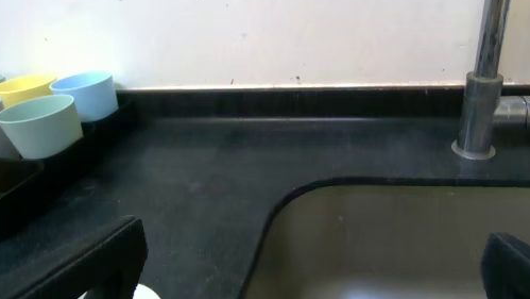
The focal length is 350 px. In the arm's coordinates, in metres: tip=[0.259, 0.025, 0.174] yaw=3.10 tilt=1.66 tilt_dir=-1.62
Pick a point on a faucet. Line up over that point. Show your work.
Faucet: pixel (489, 110)
Where the gripper would land: below the picture
Offset right in the picture: about 0.151 m
Offset up in the picture: about 0.255 m
Picture right, in the arm's axes = (cos(yaw), sin(yaw)) = (cos(3.10), sin(3.10)) = (-0.999, 0.042)
Picture up, in the arm's axes = (-sin(yaw), cos(yaw)) = (-0.042, -0.999)
Move = offset right * picture right + offset up * picture up = 0.151 * (-0.999, 0.042) + 0.255 * (-0.042, -0.999) = (-0.162, -0.248) m
Target = tip + move = (0.259, 0.025) + (-0.162, -0.248) = (0.097, -0.223) m
Distance to move = sqrt((-0.162)^2 + (-0.248)^2) = 0.296 m
Lined up before the move (within 0.02 m)? 0.296 >= 0.02, so no
